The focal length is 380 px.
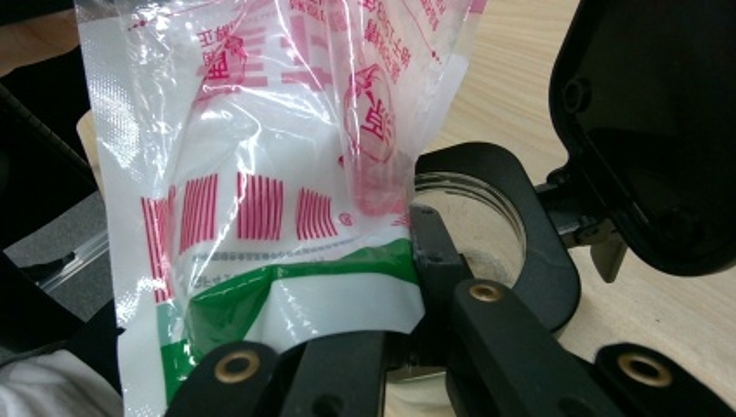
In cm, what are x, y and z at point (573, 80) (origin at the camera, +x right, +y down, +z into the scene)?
(6.2, -3.8, 11.2)

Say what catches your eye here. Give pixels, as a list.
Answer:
- round black-rimmed container [481,223]

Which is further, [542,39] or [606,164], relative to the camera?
[542,39]

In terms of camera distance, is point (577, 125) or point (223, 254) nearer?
point (223, 254)

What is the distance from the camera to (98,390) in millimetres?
283

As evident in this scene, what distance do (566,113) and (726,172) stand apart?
5.1 centimetres

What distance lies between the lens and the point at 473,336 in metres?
0.062

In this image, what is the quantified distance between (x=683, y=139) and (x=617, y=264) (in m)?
0.073

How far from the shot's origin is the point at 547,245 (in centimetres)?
11.0

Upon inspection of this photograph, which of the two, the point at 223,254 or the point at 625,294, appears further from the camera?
the point at 625,294

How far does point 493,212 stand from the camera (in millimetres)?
133

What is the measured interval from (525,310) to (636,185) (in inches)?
2.19

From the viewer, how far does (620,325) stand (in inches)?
6.51

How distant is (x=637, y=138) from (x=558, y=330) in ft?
0.173

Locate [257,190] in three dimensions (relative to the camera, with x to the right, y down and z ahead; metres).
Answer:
(-0.022, -0.004, 0.076)

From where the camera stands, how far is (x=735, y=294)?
0.161 metres

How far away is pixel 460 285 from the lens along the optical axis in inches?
2.87

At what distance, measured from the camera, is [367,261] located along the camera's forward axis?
7.7cm
